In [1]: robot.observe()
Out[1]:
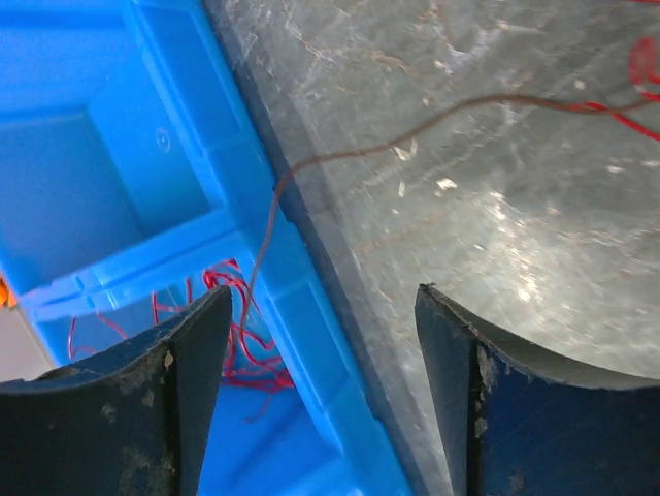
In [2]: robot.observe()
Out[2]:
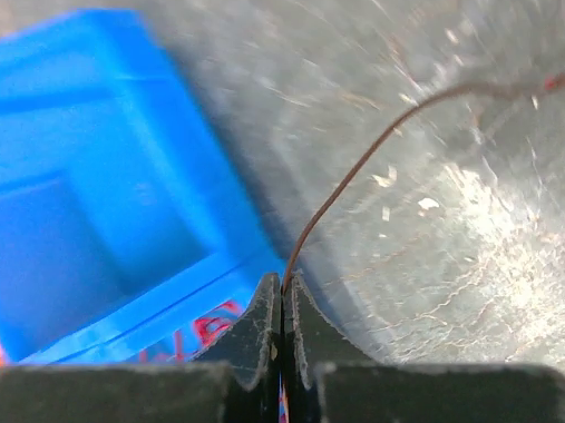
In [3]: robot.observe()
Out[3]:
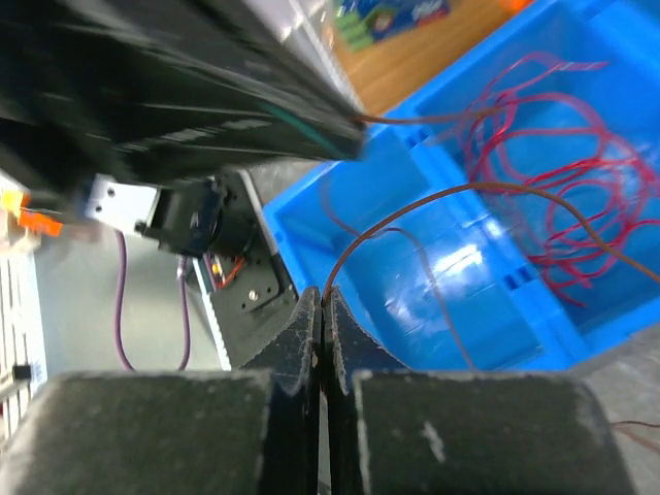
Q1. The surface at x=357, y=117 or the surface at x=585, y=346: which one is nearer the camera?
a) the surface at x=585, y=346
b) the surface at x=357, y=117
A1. b

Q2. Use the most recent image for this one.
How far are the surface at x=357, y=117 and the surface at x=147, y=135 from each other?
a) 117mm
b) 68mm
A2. b

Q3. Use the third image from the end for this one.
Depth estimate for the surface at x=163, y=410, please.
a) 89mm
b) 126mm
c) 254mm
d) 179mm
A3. a

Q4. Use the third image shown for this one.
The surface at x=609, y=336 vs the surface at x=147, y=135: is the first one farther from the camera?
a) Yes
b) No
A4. a

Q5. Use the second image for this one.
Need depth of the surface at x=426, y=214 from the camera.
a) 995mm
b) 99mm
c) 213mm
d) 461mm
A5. c

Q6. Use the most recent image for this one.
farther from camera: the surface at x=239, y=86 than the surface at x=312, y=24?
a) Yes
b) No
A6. b

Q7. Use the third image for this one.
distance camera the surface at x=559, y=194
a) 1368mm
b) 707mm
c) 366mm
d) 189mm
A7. c

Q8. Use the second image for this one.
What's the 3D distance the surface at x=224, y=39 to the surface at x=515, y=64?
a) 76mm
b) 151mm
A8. b

